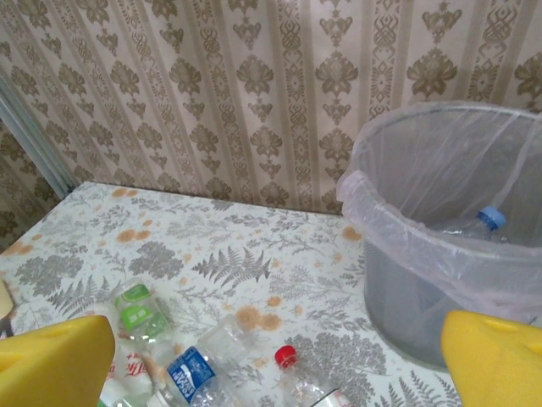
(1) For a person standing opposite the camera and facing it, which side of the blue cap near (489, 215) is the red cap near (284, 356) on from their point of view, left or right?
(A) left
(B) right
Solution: B
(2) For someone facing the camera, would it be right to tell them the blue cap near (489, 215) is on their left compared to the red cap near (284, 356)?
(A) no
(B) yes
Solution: B
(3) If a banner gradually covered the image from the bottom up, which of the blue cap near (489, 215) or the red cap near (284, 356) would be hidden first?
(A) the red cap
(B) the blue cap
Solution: A
